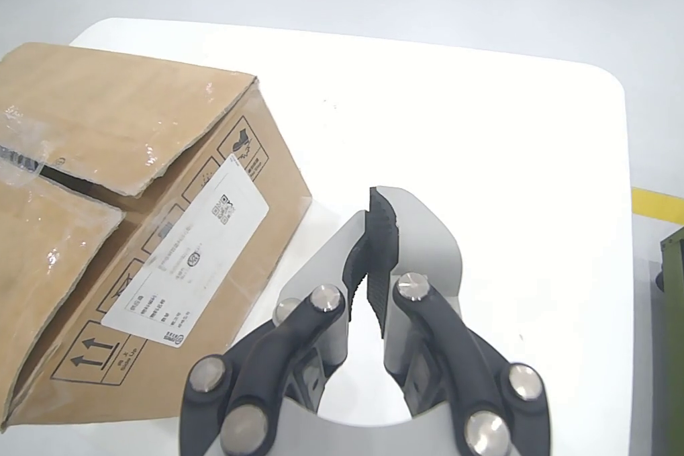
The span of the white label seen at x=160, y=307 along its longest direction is 12.4 cm.
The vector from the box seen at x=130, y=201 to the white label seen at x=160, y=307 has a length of 7.0 cm.
